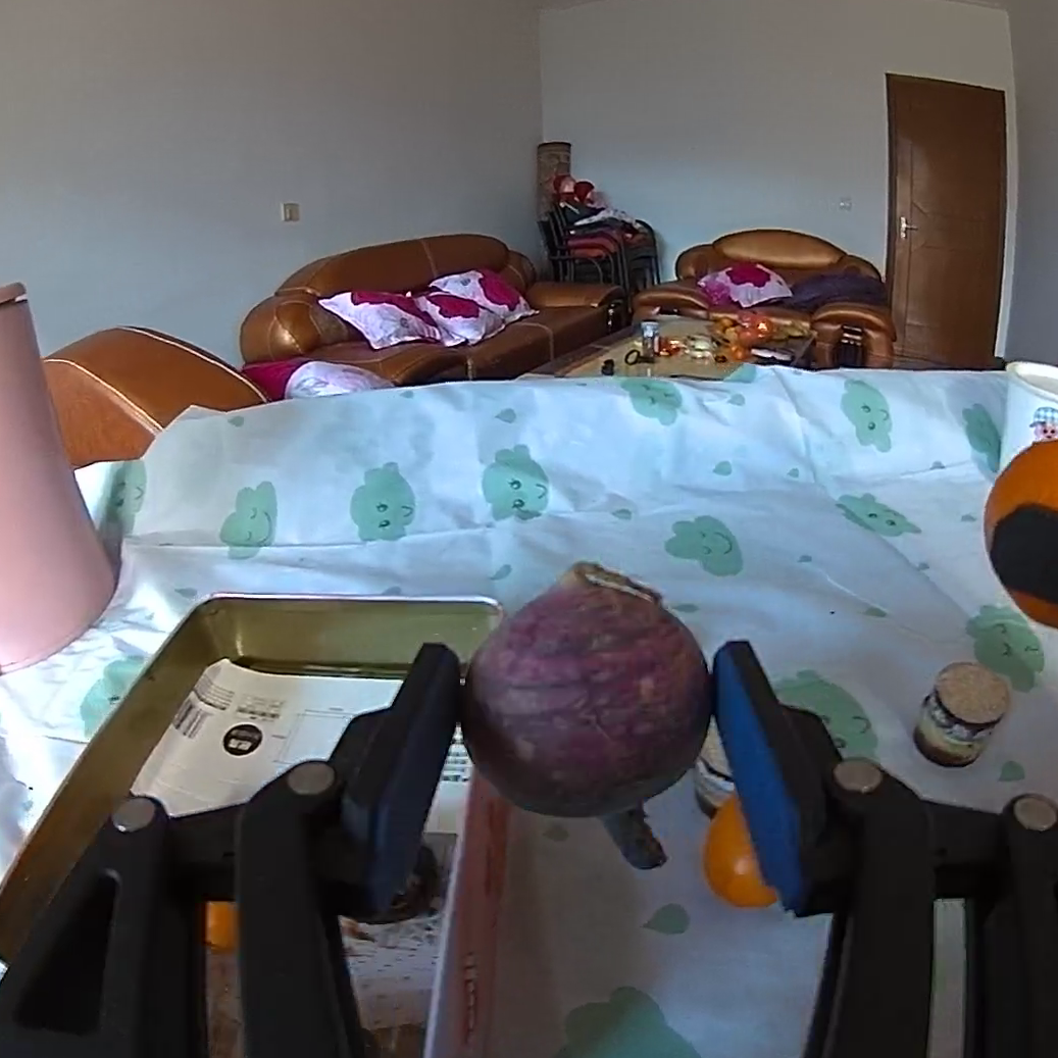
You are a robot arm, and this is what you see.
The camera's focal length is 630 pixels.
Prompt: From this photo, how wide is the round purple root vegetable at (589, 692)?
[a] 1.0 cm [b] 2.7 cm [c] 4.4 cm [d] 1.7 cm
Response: c

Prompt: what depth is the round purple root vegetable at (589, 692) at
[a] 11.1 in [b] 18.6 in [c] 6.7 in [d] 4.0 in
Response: d

